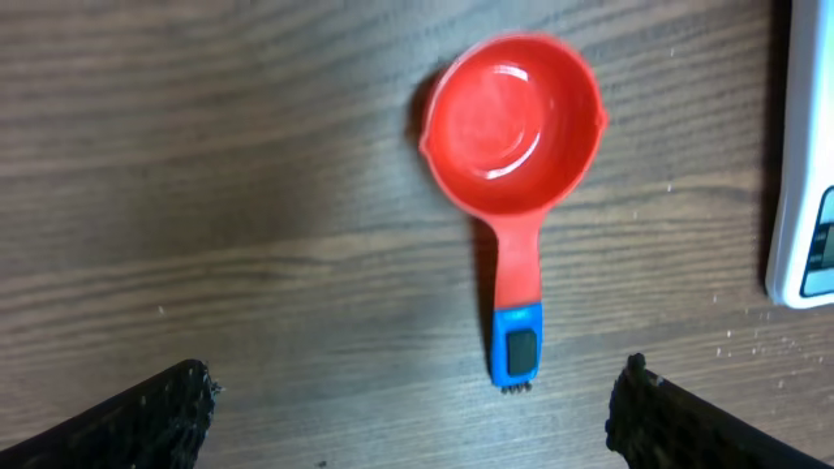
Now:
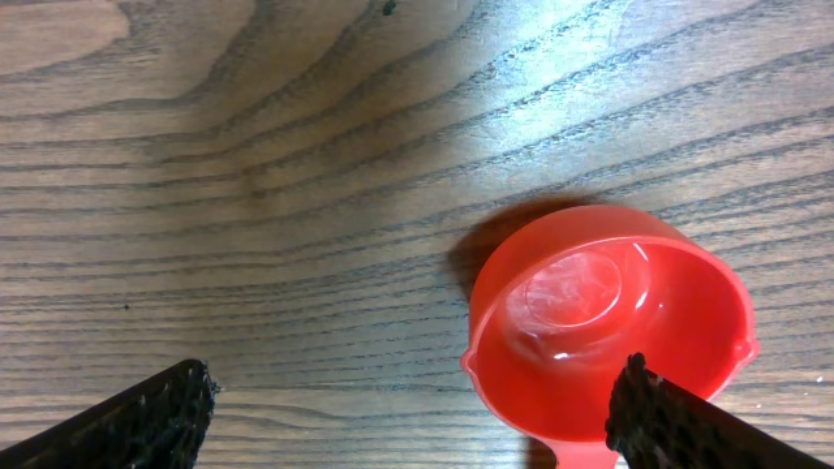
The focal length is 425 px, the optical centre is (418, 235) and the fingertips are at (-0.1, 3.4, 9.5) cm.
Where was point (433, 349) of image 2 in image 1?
[399, 189]
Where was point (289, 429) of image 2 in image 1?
[285, 280]
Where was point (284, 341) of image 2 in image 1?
[279, 195]
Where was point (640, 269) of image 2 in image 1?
[533, 99]
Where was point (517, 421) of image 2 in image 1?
[465, 200]
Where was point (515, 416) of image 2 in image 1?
[465, 199]
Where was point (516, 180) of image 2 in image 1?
[444, 46]
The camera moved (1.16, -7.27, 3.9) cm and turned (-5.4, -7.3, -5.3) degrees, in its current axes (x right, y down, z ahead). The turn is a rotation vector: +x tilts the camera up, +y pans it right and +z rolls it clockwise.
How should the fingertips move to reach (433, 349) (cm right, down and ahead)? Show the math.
In image 1: (399, 189)
Lens distortion: small
Without the rotation = (399, 189) rotated by (5.4, 7.3, 5.3) degrees = (460, 149)
Parallax in y = 149 − 349 = -200 px
Pixels from centre = 149 − 235 = -86 px
Depth = (focal length × move down − pixels from centre × move ahead) / parallax = (425 × (-7.27) − (-86) × 3.9) / (-200) = (-3089.75 − (-335.4)) / (-200) = -2754.35 / (-200) = 13.8 cm
Right of the camera = (x − centre x) × depth / focal length = (433 − 418) × 13.8 / 425 = 0.5 cm
Down from the camera = (y − centre y) × depth / focal length = (349 − 235) × 13.8 / 425 = 3.7 cm
Offset = (right, down, depth) − fingertips = (0.5, 3.7, 13.8) − (-0.1, 3.4, 9.5) = (0.6, 0.3, 4.3) cm
Between the fingers? no
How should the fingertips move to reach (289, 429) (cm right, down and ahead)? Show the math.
In image 1: (285, 280)
Lens distortion: small
Without the rotation = (285, 280) rotated by (5.4, 7.3, 5.3) degrees = (341, 229)
Parallax in y = 229 − 429 = -200 px
Pixels from centre = 229 − 235 = -6 px
Depth = (focal length × move down − pixels from centre × move ahead) / parallax = (425 × (-7.27) − (-6) × 3.9) / (-200) = (-3089.75 − (-23.4)) / (-200) = -3066.35 / (-200) = 15.3 cm
Right of the camera = (x − centre x) × depth / focal length = (289 − 418) × 15.3 / 425 = -4.6 cm
Down from the camera = (y − centre y) × depth / focal length = (429 − 235) × 15.3 / 425 = 7.0 cm
Offset = (right, down, depth) − fingertips = (-4.6, 7.0, 15.3) − (-0.1, 3.4, 9.5) = (-4.5, 3.6, 5.8) cm
Between the fingers? no
